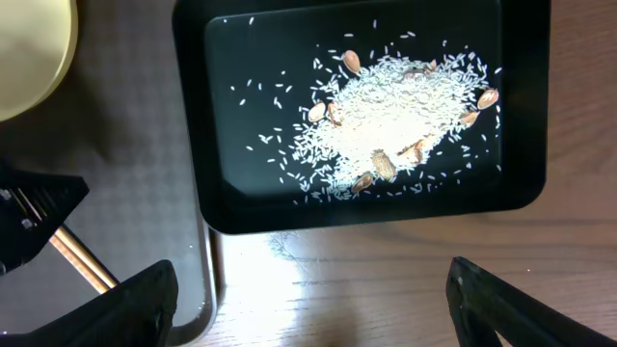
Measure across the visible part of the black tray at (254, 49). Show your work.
Actual size ≈ 27.7 cm
Edge pixels: (187, 117), (547, 117)
Apparent size = 547 − 187 = 360 px
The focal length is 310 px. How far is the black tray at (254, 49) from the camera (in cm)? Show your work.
Distance from the camera = focal length × actual size ÷ apparent size = 310 × 27.7 ÷ 360 = 23.9 cm
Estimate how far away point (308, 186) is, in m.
0.281
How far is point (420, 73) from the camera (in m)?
0.264
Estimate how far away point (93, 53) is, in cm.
26.4
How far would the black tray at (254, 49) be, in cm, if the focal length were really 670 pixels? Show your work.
Distance from the camera = focal length × actual size ÷ apparent size = 670 × 27.7 ÷ 360 = 51.6 cm
